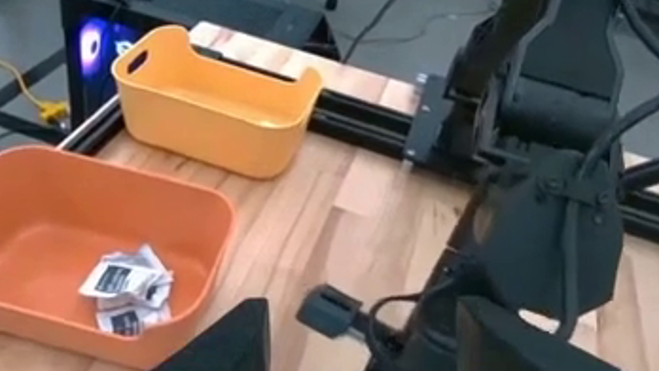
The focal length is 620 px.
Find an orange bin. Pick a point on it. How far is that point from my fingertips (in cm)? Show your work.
Where the fingertips would meet: at (368, 330), depth ≈ 11.0 cm
Orange bin: at (52, 209), depth ≈ 52.9 cm
Ahead = object depth - fingertip depth = 52.9 - 11.0 = 41.9 cm
Right of the fingertips ≈ -23.5 cm
Down from the fingertips ≈ -3.1 cm
Distance = √(ahead² + right² + down²) = √(41.9² + (-23.5)² + (-3.1)²) = 48.1 cm
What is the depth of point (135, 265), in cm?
50.9
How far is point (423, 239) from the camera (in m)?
0.62
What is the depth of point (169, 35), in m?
0.69
